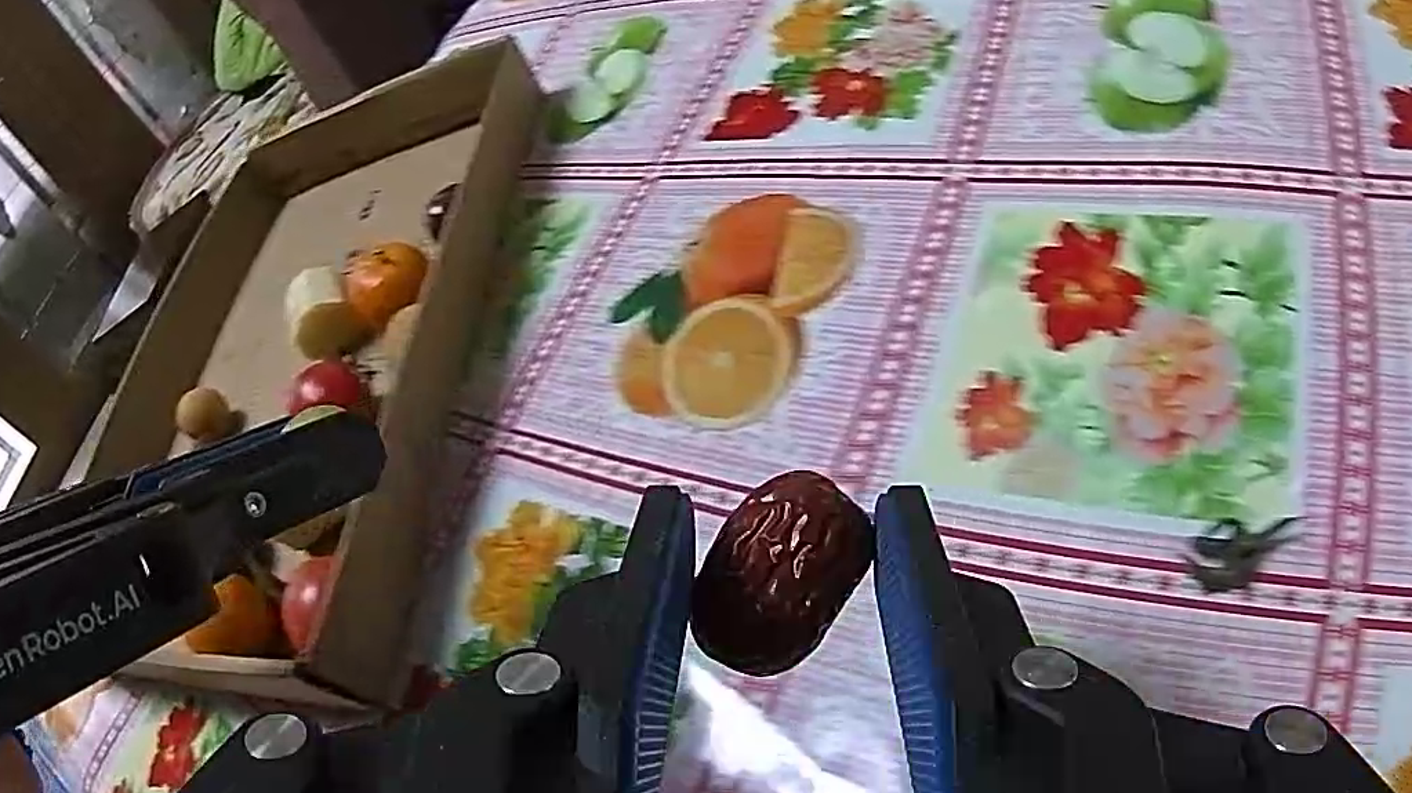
Question: If I'm looking through this camera, how far away is the wrinkled red date near (790,553)? Tell me briefly.
Answer: Somewhere near 117 millimeters.

Question: How wide is the wrinkled red date near (790,553), for grasping purposes? Tell me briefly.
Answer: Roughly 21 millimeters.

Question: the shallow brown cardboard tray vs the red tomato near (307,592), which is further away
Tell me briefly.
Answer: Looks like the shallow brown cardboard tray.

